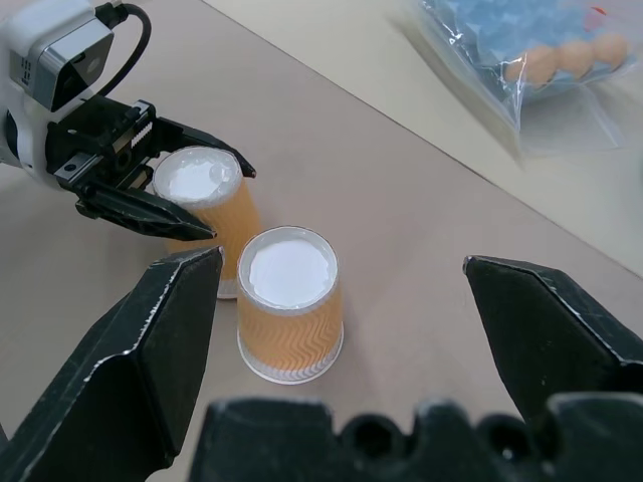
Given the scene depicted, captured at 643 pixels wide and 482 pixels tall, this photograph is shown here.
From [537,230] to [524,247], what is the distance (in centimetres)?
2.3

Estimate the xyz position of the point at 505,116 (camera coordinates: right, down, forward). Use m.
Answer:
(0.178, -0.117, 0.378)

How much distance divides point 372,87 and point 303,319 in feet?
1.06

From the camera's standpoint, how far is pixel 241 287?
0.645 ft

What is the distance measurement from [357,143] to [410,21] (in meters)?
0.26

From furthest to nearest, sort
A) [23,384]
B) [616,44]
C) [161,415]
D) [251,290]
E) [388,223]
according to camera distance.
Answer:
[616,44]
[388,223]
[23,384]
[251,290]
[161,415]

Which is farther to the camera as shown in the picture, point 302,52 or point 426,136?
point 302,52

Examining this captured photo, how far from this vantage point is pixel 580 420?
0.05m

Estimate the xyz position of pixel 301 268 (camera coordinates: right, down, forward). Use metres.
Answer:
(-0.009, 0.015, 0.204)

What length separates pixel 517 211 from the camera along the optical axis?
13.35 inches

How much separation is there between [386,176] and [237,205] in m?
0.17

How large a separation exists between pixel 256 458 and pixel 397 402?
22.1 centimetres

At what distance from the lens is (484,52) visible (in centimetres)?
39.8

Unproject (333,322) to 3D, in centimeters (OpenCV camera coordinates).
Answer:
(0.8, 4.6, 22.1)

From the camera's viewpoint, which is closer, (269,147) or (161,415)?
(161,415)

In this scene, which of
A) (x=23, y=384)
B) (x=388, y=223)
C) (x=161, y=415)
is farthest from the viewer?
(x=388, y=223)

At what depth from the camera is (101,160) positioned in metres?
0.23

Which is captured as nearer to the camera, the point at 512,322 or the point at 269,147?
the point at 512,322

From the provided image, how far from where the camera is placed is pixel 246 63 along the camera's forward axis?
45.6 centimetres

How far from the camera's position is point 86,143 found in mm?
223

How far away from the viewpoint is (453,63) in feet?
1.38

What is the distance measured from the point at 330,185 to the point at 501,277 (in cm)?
26.8

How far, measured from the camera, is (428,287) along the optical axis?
29.1 centimetres
